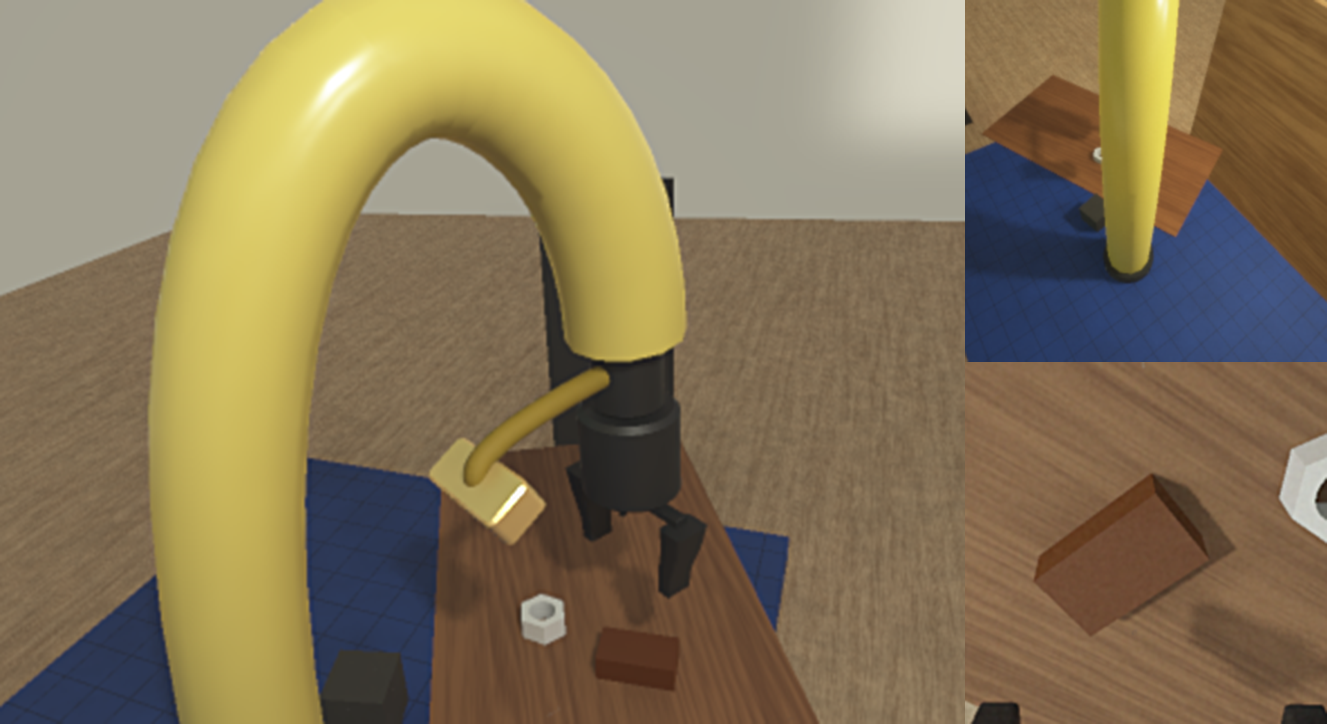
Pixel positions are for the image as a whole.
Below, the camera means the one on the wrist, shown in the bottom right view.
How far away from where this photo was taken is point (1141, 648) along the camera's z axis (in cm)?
24.2

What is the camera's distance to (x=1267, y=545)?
0.727 feet

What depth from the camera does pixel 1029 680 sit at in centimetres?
24.8

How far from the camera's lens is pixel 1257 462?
0.674 feet

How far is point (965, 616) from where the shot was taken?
9.03 inches

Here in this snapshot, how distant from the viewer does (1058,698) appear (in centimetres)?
25.3

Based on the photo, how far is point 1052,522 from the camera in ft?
0.694

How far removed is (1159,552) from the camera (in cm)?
19.9
